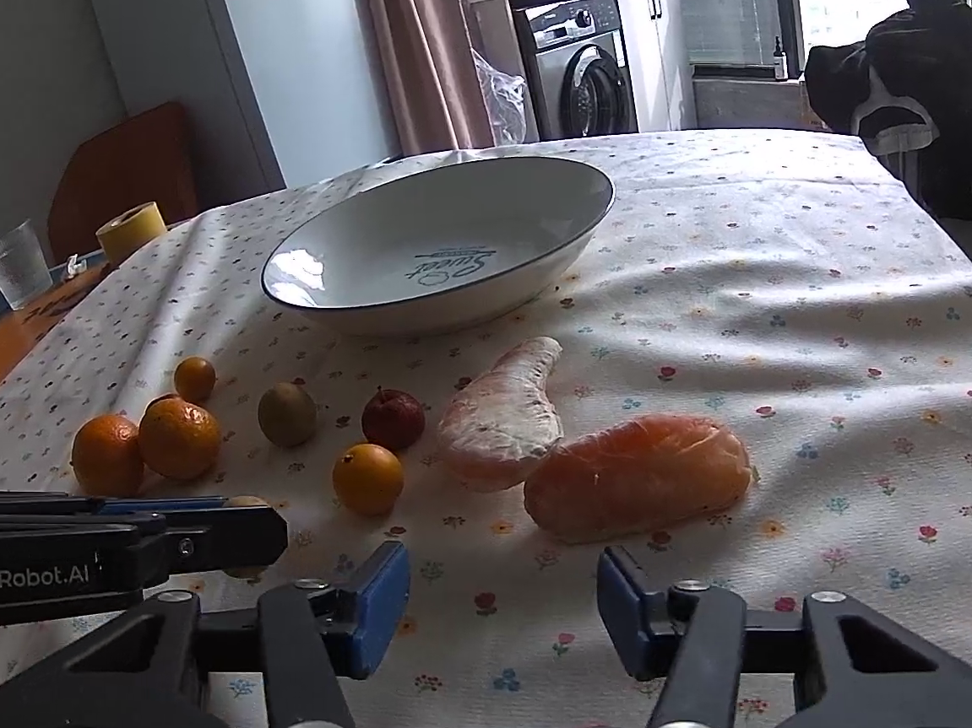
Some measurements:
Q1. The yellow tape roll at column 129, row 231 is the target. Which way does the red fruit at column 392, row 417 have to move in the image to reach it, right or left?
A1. left

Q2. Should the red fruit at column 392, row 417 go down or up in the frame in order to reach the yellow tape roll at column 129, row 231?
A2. up

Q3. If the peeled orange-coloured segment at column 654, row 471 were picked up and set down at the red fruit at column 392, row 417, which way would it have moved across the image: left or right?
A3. left

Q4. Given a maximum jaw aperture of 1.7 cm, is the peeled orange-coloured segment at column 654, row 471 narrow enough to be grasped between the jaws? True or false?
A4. False

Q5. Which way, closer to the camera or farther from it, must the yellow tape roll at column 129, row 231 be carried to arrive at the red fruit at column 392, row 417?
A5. closer

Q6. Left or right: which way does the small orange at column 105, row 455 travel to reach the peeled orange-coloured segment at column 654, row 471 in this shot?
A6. right

